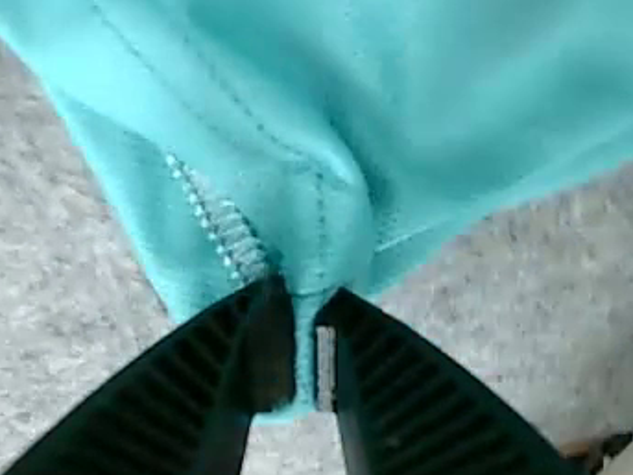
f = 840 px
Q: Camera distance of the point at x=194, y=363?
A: 11 centimetres
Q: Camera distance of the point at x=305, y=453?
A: 24 centimetres
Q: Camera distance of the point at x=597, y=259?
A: 19 centimetres
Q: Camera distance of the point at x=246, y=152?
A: 14 centimetres
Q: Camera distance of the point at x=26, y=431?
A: 21 centimetres
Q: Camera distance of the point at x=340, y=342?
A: 12 centimetres
